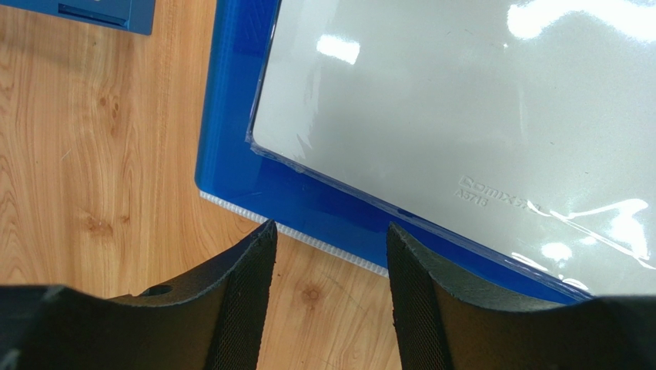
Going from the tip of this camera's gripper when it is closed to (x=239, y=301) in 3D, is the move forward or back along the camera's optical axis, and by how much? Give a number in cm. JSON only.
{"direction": "back", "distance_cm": 5.8}

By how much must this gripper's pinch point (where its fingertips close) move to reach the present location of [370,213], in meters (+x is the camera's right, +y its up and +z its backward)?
(0.019, 0.006, -0.014)

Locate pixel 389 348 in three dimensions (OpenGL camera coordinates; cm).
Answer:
(3.1, -8.8, -18.3)

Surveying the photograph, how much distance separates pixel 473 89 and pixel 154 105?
0.574 feet

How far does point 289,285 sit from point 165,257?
0.305ft

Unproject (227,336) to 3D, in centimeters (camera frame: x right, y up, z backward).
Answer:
(-2.6, -3.7, -8.2)

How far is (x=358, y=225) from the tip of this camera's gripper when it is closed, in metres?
0.02

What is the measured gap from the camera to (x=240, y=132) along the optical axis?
0.18 metres

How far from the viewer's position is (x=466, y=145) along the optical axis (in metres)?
0.13

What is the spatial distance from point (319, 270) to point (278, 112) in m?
0.09

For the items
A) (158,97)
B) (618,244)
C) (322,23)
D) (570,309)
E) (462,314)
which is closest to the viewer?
(570,309)

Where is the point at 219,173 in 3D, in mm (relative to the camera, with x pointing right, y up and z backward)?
(-65, 9, -190)

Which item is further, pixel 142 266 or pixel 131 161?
pixel 142 266

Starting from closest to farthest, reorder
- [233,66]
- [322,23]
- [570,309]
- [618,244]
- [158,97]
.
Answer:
1. [570,309]
2. [618,244]
3. [322,23]
4. [233,66]
5. [158,97]

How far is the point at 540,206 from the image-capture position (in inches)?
5.03

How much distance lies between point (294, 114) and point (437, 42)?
0.07 meters

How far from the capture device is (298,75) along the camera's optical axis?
15.6cm

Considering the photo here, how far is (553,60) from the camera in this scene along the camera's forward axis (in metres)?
0.12

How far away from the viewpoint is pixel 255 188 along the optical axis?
18.4cm

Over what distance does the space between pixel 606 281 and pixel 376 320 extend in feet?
0.34

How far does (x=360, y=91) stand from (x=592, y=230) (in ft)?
0.35

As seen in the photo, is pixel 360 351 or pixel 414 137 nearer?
pixel 414 137

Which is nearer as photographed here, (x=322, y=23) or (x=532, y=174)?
(x=532, y=174)

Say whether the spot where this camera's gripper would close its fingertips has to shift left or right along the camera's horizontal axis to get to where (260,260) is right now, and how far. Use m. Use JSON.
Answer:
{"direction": "left", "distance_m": 0.025}

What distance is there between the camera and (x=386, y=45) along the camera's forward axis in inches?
5.45

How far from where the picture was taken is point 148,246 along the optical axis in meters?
0.23

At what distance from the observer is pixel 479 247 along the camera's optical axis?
0.14m
